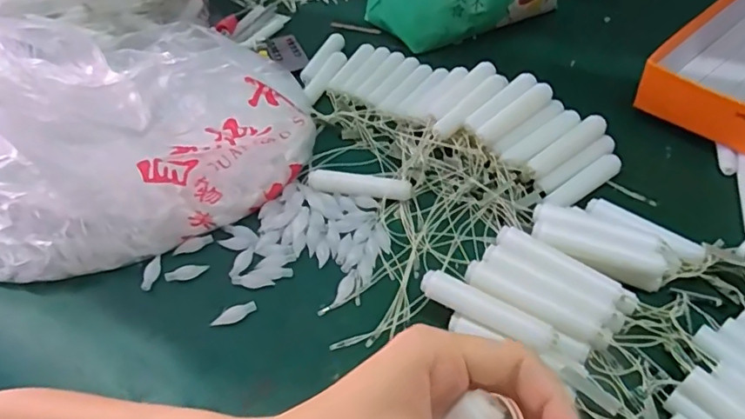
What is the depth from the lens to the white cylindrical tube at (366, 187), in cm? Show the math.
Edge pixels: (308, 179), (411, 191)
Actual size across the line of sight ≈ 9.1 cm
Size in pixels = √((411 - 308)² + (191 - 179)²) = 104 px
Focal length ≈ 540 px
Depth = focal length × actual size / size in pixels = 540 × 9.1 / 104 = 47.2 cm
